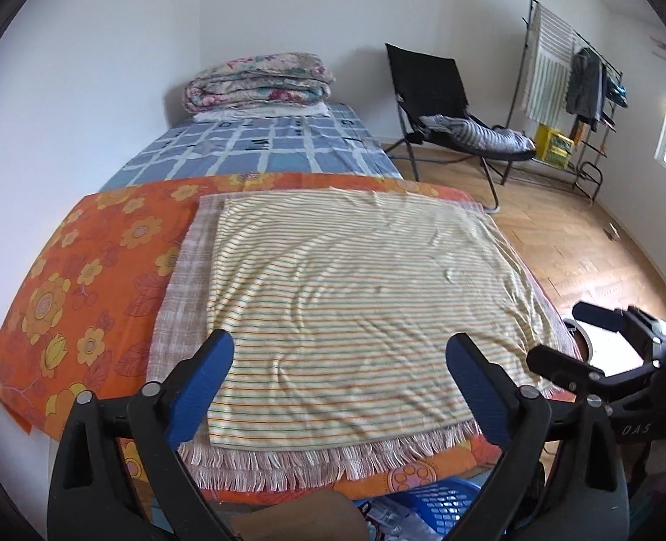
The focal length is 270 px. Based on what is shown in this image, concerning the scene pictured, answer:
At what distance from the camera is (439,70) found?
1298mm

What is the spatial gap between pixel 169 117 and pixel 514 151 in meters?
1.717

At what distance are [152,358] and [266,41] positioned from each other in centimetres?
186.3

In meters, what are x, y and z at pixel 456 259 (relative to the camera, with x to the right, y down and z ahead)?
(0.221, -0.019, 0.448)

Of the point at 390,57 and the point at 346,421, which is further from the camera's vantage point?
the point at 390,57

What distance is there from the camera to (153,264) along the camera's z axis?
1.271ft

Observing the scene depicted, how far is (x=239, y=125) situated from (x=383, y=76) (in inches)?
43.37

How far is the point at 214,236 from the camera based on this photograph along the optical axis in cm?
43.4

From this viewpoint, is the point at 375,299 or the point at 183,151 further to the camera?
the point at 183,151

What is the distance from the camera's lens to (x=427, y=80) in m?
1.294

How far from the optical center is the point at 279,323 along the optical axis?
1.075 feet

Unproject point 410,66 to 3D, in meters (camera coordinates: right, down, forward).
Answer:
(0.477, -1.257, 1.266)

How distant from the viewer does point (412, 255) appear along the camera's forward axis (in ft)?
1.451

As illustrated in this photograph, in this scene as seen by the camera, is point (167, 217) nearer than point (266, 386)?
No

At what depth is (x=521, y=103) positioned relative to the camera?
1.309 metres

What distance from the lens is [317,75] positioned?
1.013 metres

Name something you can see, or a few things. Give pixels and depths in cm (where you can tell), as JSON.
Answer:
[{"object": "bed", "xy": [265, 154], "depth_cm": 78.6}, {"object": "orange flowered cover", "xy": [86, 271]}, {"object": "fringed checked cloth", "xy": [182, 284], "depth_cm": 35.8}, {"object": "yellow striped cloth", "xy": [357, 298], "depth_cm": 36.8}, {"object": "folded floral quilt", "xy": [259, 82], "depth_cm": 101.9}, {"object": "blue checked sheet", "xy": [291, 146], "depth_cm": 84.7}]

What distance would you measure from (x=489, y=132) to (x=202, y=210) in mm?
1091
